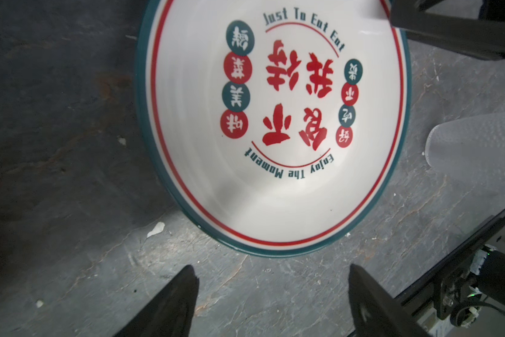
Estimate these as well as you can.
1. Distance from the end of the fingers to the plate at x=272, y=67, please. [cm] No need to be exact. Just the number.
12
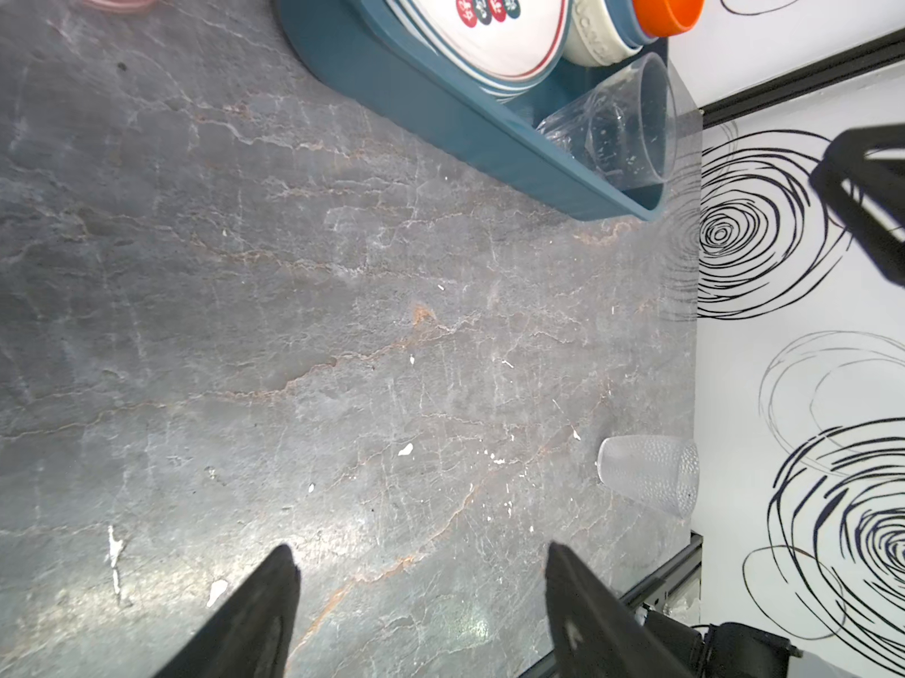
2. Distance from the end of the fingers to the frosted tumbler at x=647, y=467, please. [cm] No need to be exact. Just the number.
36
